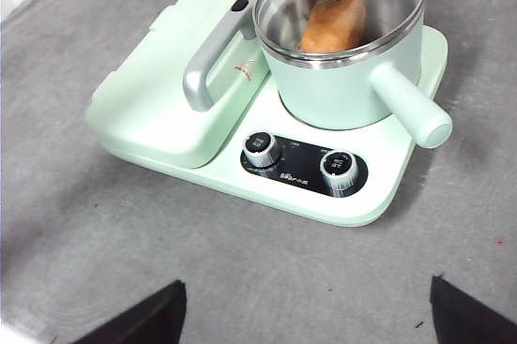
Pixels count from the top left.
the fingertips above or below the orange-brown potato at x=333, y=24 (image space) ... below
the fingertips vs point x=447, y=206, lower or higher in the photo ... lower
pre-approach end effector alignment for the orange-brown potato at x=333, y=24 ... right: 1 inch; up: 3 inches
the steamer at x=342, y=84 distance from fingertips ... 11 inches
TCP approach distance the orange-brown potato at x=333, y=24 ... 12 inches
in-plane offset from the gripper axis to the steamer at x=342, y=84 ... right: 1 inch and up: 1 inch
